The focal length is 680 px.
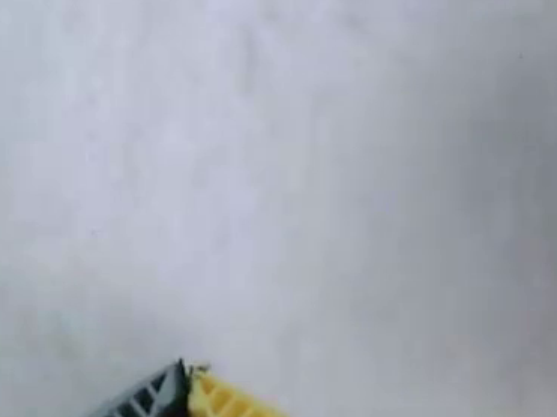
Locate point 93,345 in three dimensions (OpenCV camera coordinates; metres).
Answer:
(-0.039, 0.029, 0.139)

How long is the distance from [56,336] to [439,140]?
9.4 centimetres

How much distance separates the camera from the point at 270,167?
0.15 metres

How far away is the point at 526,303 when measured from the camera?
0.15 meters

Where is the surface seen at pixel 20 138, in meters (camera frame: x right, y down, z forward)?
(-0.058, -0.016, 0.150)

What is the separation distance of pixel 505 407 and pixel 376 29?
0.09m

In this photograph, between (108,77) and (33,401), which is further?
(108,77)

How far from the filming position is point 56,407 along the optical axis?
13.5cm

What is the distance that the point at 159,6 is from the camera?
0.16 metres

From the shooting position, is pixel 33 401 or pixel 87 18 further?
pixel 87 18

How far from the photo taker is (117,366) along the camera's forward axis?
5.43 inches

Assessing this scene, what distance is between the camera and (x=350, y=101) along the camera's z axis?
15.7 centimetres

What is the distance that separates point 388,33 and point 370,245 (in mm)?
50

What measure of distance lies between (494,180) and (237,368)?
0.229ft

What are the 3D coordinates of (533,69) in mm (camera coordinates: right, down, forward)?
(58, -31, 162)

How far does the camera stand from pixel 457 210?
152mm

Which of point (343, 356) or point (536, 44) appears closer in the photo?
point (343, 356)

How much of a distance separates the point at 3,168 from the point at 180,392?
67mm

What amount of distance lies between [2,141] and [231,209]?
2.11 inches

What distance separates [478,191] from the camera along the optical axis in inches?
6.03

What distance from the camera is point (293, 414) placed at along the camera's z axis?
138 mm
